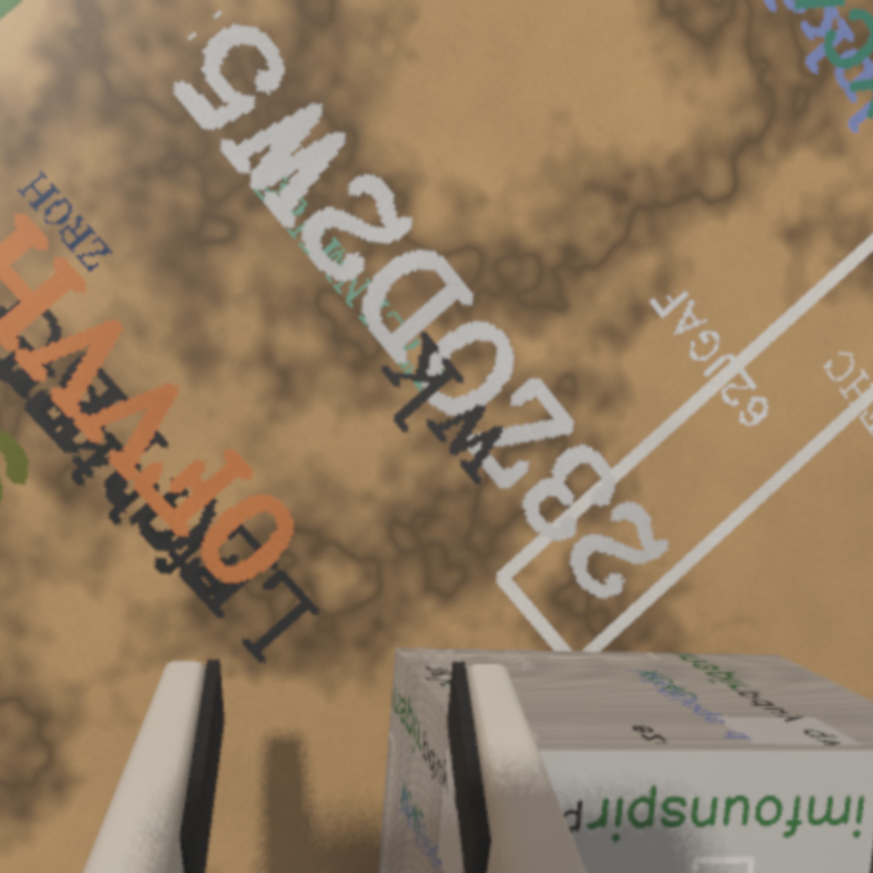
**Question:** For this frame, decide whether the end effector is aligned with the box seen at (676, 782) to within 4 cm. (yes/no)
**Answer:** No.

**Question:** left/right distance from the fingertips to point (799, 224)
I need it in centimeters. Use a full sentence.
**Answer:** The left/right displacement of point (799, 224) relative to the tool tip is 9.3 cm right.

**Question:** hey which is nearer the gripper tips, point (10, 333) or point (166, 482)? Use a full sentence.
**Answer:** Between point (10, 333) and point (166, 482), the end effector is closest to point (166, 482).

**Question:** Advance the TCP 20 cm along its approach direction: would it remain short of point (799, 224)? (yes/no)
**Answer:** No.

**Question:** how far ahead of the gripper tips is the box along its axis
I need it in centimeters. Use a full sentence.
**Answer:** The along-axis distance from the fingertips to the box works out to 1.1 cm.

